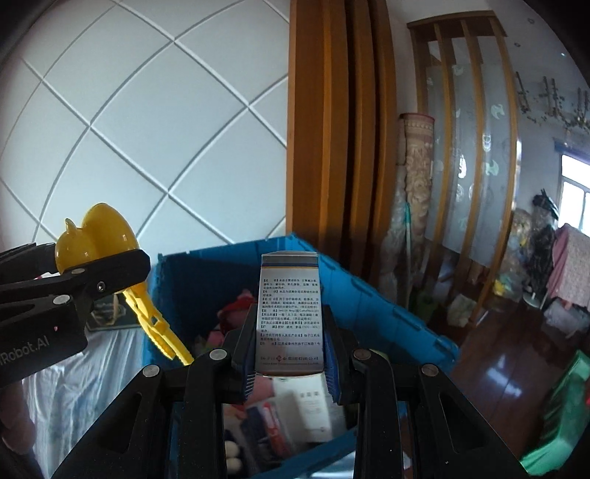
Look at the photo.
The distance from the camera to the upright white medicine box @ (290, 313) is 10.1 cm.
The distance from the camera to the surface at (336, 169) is 77.4 cm.
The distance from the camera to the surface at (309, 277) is 11.1 cm.
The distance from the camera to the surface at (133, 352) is 55.5 cm.
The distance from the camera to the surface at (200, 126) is 65.4 cm.
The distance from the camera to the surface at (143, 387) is 5.4 cm.
